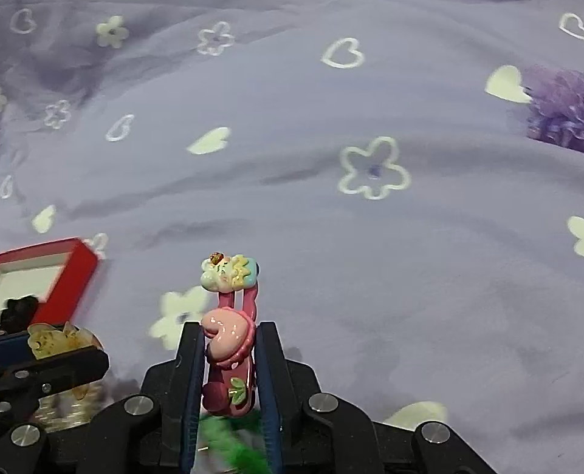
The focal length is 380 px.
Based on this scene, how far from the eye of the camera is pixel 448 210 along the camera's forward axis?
0.19 meters

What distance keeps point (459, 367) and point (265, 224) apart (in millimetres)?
138

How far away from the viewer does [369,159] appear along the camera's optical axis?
222mm

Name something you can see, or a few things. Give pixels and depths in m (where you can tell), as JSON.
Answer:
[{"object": "box", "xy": [81, 272], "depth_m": 0.260}, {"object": "purple pompom", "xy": [579, 114]}, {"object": "pink hair clip", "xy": [226, 337], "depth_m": 0.113}]

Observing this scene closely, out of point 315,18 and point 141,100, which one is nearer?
point 315,18

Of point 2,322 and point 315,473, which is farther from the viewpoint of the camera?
point 2,322

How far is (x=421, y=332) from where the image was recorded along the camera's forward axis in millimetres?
158

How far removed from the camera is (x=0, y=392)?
0.11 metres

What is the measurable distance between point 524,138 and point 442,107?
0.225 ft

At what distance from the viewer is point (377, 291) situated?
0.18m

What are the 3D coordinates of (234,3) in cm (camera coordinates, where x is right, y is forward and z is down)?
(-5.2, 34.6, -25.3)

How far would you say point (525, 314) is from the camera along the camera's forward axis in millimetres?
142

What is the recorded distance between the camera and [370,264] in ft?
0.62

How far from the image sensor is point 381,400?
146mm

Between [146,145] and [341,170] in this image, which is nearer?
[341,170]

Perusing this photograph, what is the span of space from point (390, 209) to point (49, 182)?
0.40 meters

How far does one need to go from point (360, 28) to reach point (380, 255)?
0.23m

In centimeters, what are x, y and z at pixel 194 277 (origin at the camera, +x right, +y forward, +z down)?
(-6.0, 22.4, 2.5)
